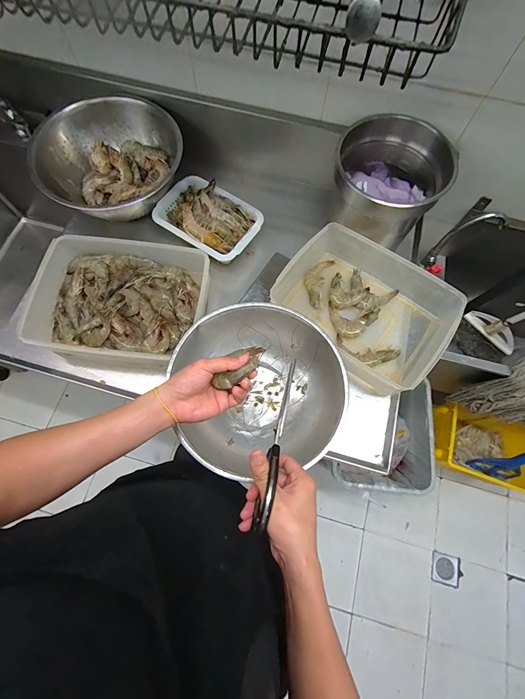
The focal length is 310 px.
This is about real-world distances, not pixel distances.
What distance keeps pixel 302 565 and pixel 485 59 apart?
855 millimetres

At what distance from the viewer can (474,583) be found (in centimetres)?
124.8

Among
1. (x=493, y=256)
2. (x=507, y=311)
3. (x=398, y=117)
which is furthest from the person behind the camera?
(x=507, y=311)

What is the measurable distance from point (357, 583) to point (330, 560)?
128 millimetres

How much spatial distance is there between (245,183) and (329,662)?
3.069 ft

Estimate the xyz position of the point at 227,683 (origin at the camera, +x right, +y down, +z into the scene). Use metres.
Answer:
(-0.024, 0.224, 0.204)

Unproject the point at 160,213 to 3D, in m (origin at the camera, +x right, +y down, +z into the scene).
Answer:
(-0.240, -0.319, 0.717)

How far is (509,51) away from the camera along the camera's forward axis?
52.4 cm

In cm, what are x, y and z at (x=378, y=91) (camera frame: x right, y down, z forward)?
(23.7, -53.0, 62.8)

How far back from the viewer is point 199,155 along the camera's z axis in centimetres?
85.1

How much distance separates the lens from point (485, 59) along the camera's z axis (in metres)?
0.540

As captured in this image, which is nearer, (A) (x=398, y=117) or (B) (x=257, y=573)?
(B) (x=257, y=573)

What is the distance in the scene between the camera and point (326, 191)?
84.1 centimetres

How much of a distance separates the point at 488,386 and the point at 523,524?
89.3 cm

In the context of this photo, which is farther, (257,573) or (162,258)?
(162,258)

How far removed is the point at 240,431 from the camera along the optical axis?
60.8 cm

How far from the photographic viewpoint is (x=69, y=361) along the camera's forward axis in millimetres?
667

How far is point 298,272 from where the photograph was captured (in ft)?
2.322

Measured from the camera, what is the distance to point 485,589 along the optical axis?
124.1 cm

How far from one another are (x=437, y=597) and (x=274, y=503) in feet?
4.583

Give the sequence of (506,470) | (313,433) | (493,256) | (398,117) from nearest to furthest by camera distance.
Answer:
1. (313,433)
2. (398,117)
3. (493,256)
4. (506,470)

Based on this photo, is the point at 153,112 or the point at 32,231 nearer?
the point at 153,112

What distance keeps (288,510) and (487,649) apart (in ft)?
4.903
